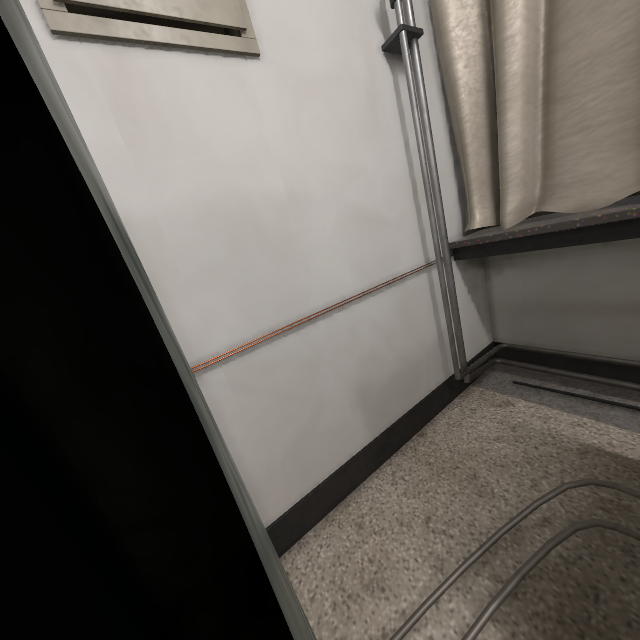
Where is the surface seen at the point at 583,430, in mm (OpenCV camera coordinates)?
(1190, 499, 1160)

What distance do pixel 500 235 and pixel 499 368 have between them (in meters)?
0.964

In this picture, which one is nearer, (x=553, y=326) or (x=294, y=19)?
(x=294, y=19)

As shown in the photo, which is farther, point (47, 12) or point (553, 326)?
point (553, 326)

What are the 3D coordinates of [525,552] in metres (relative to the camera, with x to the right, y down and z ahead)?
(0.663, 0.750, 0.828)

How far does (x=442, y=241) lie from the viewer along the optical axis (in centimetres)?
130.5

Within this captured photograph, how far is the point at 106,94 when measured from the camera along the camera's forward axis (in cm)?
65.8

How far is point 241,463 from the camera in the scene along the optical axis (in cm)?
92.0

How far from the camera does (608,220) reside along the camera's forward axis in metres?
0.933

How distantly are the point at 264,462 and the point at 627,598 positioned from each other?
42.75 inches

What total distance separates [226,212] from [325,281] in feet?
1.422

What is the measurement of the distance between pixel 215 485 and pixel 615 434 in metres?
1.712

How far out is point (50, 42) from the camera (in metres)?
0.600

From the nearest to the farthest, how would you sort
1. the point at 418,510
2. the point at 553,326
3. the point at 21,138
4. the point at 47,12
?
the point at 21,138 < the point at 47,12 < the point at 418,510 < the point at 553,326

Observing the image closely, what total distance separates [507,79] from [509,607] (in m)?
1.895

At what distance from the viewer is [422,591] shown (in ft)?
2.661

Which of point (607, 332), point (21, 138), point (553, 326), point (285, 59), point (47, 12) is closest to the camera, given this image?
point (21, 138)

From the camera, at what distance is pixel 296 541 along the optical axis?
1.055 m

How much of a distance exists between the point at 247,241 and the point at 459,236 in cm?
125.3

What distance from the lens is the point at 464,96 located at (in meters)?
1.232

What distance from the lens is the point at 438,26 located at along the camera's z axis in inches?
47.54

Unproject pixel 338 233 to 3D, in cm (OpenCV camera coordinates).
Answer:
(7.6, -35.7, 106.0)

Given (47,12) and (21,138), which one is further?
(47,12)
